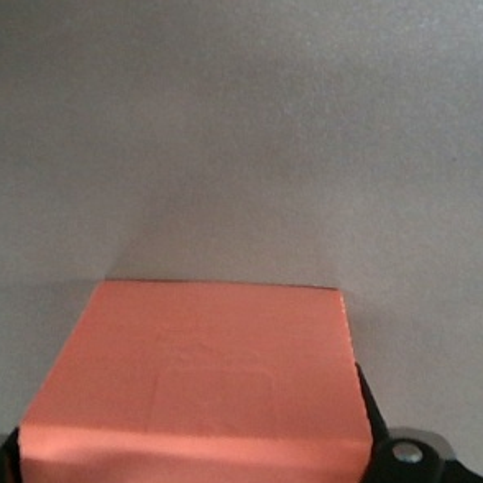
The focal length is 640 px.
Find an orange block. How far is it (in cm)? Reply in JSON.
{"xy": [194, 419], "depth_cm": 12.1}
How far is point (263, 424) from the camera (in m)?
0.121
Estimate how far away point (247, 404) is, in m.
0.126
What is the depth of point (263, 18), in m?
0.147
